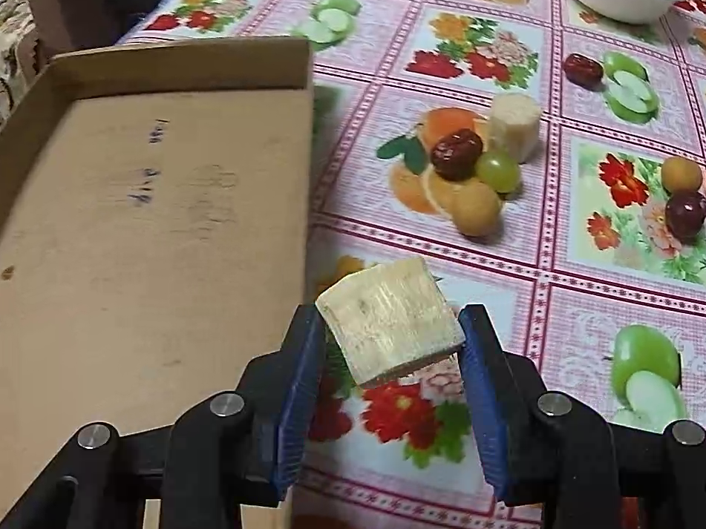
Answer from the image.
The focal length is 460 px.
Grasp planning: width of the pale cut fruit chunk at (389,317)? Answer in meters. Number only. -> 0.029
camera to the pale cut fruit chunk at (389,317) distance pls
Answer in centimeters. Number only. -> 10.9
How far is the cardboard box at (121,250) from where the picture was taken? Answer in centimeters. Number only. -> 20.7
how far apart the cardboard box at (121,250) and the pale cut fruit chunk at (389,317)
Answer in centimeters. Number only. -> 16.9
